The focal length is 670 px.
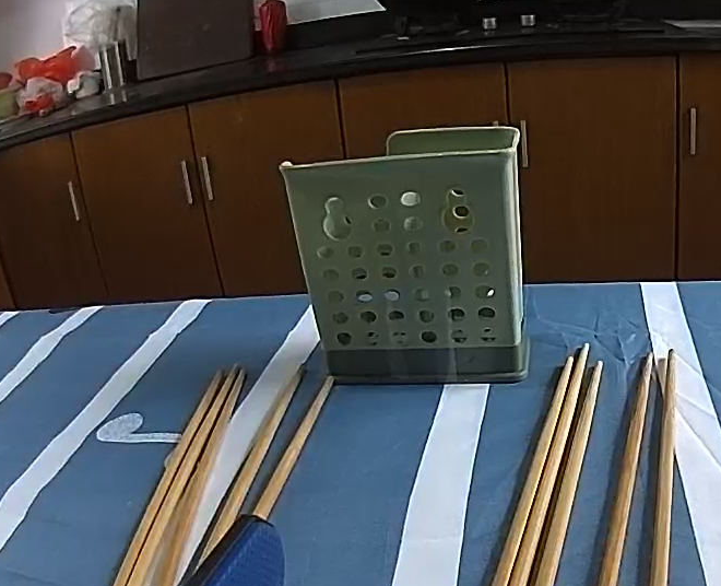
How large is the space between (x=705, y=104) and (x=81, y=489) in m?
1.438

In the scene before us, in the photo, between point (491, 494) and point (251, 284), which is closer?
point (491, 494)

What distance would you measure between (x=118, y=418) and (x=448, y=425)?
0.237 meters

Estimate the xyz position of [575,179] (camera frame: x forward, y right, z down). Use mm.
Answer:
(1473, 482, -263)

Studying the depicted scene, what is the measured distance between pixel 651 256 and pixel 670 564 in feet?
4.570

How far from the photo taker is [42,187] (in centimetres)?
177.9

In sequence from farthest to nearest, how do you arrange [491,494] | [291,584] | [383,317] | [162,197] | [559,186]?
[162,197] > [559,186] > [383,317] > [491,494] > [291,584]

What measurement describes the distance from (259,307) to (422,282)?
219 mm

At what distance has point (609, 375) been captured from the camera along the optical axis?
0.391m

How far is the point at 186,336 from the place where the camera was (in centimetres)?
55.5

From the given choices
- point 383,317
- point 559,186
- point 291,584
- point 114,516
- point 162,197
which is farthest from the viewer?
point 162,197

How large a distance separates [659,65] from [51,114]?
1.723 meters

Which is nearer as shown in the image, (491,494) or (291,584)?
(291,584)

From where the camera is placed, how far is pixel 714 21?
171.6 centimetres

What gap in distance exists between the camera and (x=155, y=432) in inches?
16.76

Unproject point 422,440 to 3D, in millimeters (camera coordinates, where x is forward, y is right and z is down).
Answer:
(370, 33, 81)

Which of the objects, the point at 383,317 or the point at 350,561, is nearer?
the point at 350,561

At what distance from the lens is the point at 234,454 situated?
39.0 cm

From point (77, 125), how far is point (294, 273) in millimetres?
738

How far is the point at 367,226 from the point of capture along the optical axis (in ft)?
1.274

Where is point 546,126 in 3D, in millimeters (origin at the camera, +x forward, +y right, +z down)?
(1439, 403, -377)

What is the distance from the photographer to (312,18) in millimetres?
2008

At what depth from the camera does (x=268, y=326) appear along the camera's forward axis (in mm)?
540
